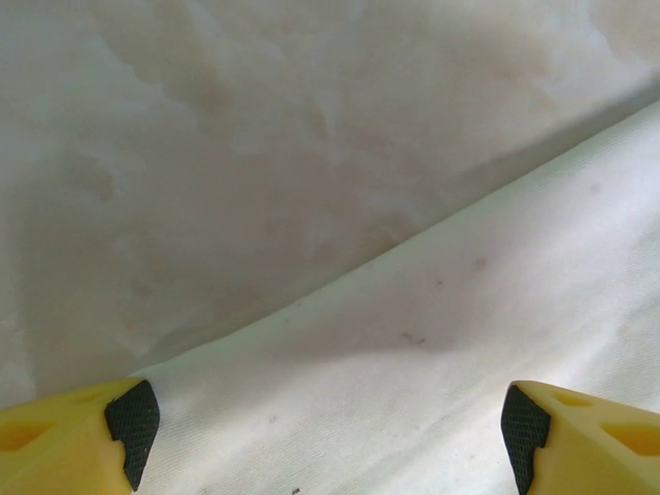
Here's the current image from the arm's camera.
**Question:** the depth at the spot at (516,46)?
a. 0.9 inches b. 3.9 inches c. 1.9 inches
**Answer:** b.

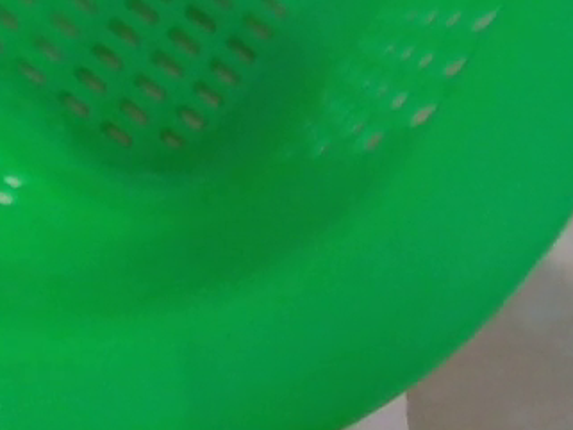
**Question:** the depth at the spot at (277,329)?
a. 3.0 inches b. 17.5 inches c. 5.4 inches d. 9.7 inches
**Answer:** a.

